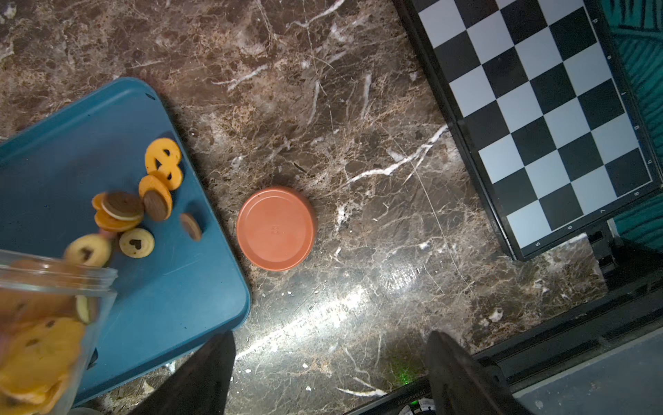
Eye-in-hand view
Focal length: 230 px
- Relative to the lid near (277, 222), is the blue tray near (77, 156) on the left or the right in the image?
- Left.
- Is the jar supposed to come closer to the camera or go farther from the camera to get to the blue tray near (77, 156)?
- Farther.
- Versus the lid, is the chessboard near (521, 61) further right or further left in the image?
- Right.
